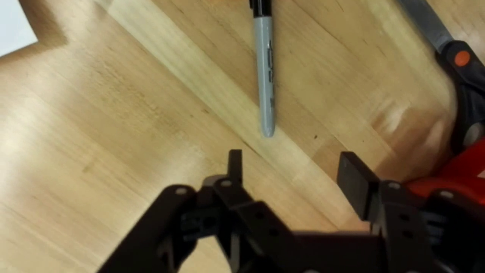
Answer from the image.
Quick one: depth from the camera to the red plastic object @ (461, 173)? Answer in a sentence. The camera is separated from the red plastic object @ (461, 173) by 220 mm.
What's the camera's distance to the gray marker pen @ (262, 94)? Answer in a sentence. The picture puts the gray marker pen @ (262, 94) at a depth of 208 mm.
